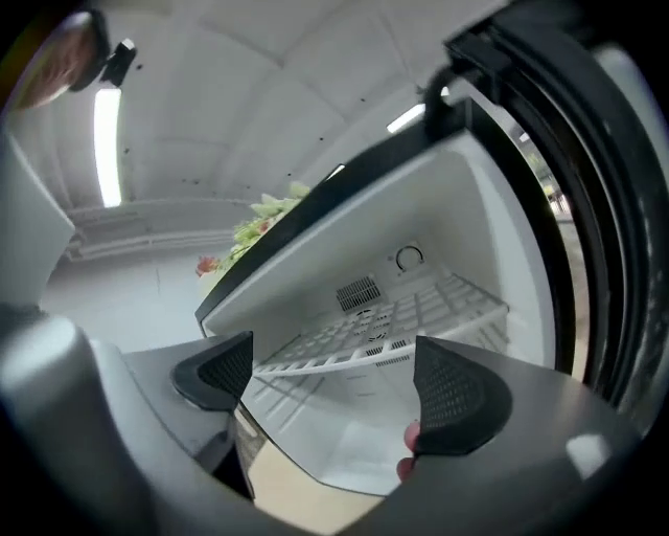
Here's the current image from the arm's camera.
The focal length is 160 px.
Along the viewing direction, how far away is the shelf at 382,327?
0.20 m
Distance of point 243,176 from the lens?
2.81 m
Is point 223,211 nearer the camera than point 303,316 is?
no
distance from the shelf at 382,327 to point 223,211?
3.92 m
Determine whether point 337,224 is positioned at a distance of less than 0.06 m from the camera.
no
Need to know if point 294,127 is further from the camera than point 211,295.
yes
